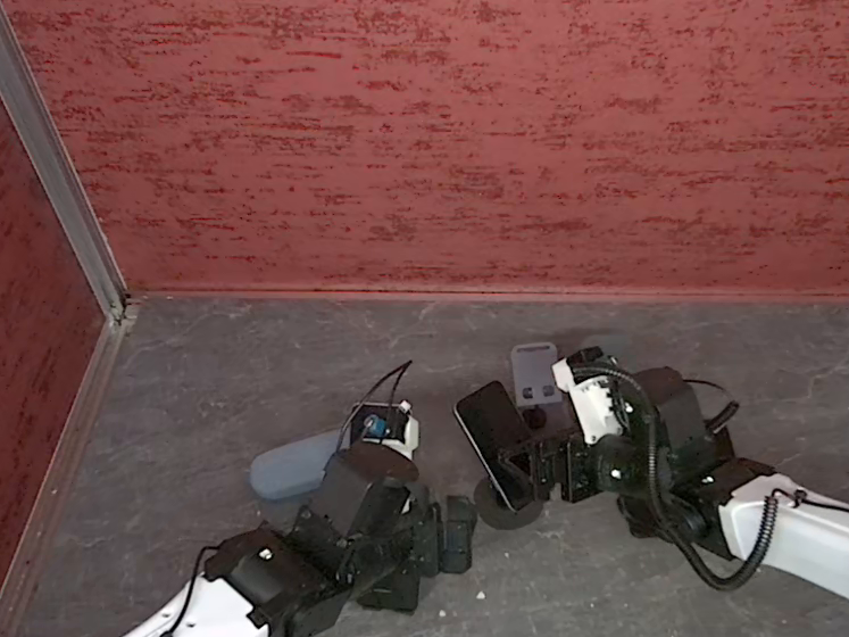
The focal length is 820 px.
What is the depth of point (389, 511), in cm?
61.7
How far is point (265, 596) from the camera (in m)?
0.551
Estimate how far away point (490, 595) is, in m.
0.940
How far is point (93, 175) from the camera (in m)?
1.101
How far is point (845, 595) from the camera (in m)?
0.572
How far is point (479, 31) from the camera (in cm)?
93.1
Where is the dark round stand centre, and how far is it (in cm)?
(490, 503), 97.8 cm
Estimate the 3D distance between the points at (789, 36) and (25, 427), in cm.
103.5
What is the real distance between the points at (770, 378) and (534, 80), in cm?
52.1
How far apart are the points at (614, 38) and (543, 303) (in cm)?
40.8
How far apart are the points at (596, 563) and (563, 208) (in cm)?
48.0
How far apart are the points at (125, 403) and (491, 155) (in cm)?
59.6
